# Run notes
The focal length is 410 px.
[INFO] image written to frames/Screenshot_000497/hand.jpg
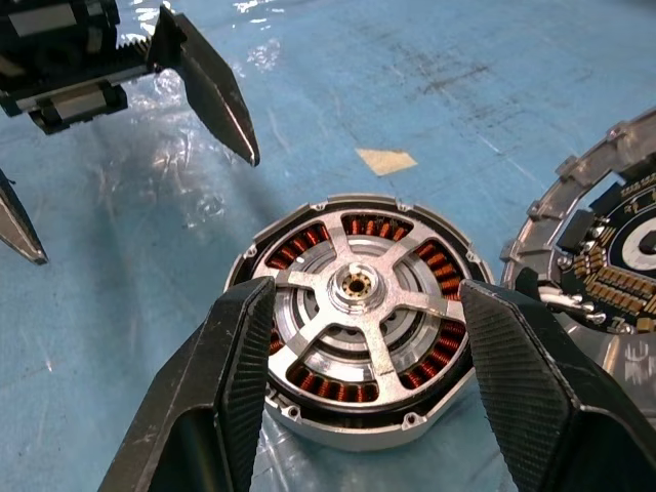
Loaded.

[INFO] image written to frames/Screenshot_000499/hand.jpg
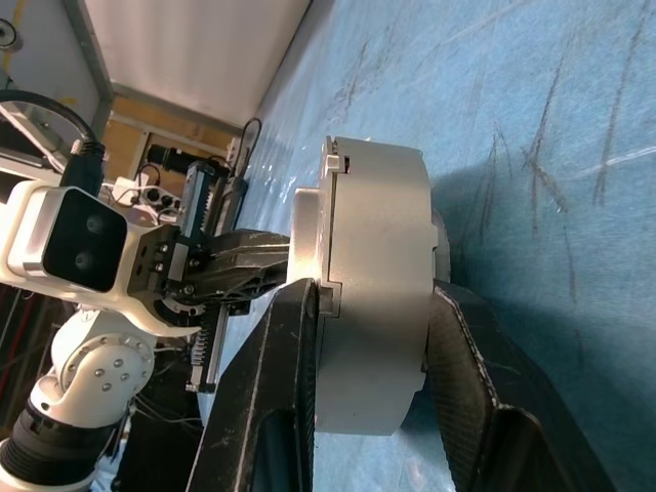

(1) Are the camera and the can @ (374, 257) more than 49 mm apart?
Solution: yes
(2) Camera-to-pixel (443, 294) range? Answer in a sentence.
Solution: It's 83 mm away.
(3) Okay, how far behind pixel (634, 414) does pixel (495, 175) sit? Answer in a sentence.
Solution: Pixel (495, 175) sits 54 mm further back.
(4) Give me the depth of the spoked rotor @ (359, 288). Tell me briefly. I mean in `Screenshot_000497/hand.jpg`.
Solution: Close to 141 mm.
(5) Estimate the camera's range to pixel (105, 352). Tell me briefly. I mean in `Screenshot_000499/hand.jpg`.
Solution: Roughly 263 mm.
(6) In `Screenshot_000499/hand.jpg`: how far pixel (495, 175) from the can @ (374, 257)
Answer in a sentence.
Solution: It comes to 62 mm.
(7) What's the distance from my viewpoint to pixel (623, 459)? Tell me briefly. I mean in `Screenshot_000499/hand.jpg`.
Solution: Close to 74 mm.
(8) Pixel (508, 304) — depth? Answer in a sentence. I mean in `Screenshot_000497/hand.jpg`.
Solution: Pixel (508, 304) sits about 83 mm away.
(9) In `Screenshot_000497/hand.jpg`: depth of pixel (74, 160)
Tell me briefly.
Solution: Approximately 254 mm.
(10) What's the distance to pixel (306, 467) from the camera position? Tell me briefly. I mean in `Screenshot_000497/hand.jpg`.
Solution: About 141 mm.
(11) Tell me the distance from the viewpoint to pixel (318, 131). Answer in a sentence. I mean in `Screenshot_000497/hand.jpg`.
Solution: I'd say 252 mm.
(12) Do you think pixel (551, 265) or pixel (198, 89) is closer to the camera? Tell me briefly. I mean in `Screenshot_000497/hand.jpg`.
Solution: Should be pixel (551, 265).
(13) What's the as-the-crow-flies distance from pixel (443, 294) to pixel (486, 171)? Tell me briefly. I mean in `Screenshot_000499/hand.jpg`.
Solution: Roughly 67 mm in a straight line.
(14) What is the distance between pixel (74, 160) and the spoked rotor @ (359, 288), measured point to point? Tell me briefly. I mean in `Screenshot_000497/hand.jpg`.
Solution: Straight line: 216 mm.
